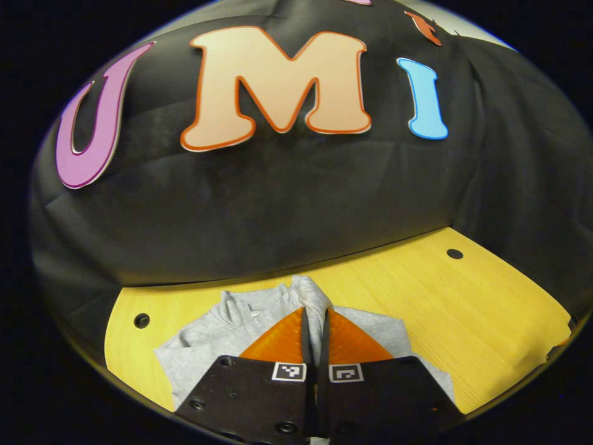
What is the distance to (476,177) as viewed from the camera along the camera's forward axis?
0.511 meters

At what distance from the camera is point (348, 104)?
0.991 ft

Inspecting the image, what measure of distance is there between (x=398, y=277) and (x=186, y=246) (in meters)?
0.495

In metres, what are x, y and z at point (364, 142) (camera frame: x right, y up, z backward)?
(0.129, 0.181, -0.344)

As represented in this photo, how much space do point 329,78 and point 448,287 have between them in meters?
0.605

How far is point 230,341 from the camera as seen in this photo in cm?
27.6

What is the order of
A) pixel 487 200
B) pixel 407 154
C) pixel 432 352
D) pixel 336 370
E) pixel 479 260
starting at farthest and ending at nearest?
pixel 487 200
pixel 479 260
pixel 407 154
pixel 432 352
pixel 336 370

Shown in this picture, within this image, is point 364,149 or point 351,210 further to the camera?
point 351,210

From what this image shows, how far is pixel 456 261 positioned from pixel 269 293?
558 millimetres

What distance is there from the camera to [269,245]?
384 millimetres

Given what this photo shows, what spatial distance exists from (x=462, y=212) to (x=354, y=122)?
0.626 meters

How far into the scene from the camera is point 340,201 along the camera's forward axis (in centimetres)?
38.4

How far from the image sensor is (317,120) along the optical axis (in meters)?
0.301

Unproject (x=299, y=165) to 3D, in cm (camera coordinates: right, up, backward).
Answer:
(0.4, 11.0, -32.6)

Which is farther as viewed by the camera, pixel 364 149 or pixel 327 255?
pixel 327 255

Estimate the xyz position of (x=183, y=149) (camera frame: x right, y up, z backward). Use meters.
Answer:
(-0.184, 0.130, -0.259)

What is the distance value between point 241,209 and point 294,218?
10.1 cm

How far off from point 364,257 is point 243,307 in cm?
36.4

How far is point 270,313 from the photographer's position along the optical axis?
348mm

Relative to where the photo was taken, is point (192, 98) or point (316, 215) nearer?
point (192, 98)

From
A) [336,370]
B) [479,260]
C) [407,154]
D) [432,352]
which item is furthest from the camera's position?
[479,260]

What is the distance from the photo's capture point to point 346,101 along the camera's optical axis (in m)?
0.298

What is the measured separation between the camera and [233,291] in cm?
43.2
